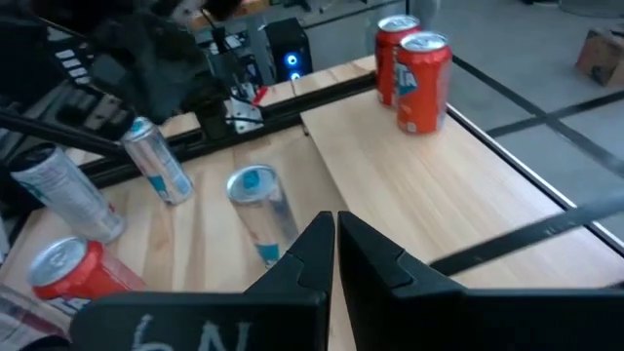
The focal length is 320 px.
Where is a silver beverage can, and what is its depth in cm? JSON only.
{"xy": [146, 145], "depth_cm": 43.1}
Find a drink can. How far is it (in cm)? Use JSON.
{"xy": [423, 57], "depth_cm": 36.4}
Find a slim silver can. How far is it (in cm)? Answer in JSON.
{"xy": [44, 171], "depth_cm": 37.8}
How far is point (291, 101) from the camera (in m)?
0.62
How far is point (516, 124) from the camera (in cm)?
170.0
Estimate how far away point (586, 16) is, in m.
2.39
